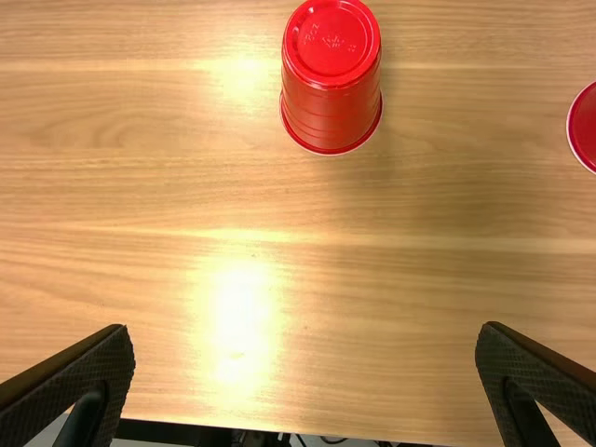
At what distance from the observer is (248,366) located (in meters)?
0.34

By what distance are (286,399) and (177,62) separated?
33.6cm

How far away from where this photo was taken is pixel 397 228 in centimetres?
33.1

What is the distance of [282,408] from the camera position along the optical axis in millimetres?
331

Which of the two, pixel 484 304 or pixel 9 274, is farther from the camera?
pixel 9 274

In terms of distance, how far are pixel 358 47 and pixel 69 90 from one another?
11.76 inches

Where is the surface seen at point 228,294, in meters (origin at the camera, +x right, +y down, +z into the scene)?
(-0.068, 0.068, 0.339)

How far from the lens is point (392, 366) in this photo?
1.068ft

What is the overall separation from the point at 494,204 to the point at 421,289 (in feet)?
0.33

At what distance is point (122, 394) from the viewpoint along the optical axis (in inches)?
2.94

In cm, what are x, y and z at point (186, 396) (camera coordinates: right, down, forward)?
(-10.7, 16.3, 33.7)

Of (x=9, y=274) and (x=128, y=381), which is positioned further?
(x=9, y=274)

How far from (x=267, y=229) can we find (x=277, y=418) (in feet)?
0.57

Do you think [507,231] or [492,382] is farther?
[507,231]

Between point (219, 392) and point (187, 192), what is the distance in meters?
0.19

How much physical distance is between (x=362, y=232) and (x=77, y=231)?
0.28 metres

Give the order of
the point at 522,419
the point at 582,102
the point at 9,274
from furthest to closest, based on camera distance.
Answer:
the point at 9,274 → the point at 582,102 → the point at 522,419

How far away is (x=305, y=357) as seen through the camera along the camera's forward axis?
331 millimetres

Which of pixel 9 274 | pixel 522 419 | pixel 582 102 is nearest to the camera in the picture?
pixel 522 419

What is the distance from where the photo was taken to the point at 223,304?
13.35 inches

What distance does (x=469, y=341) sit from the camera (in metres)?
0.32

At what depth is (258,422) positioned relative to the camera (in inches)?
13.05

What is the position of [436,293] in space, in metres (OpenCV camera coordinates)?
(0.121, 0.065, 0.326)
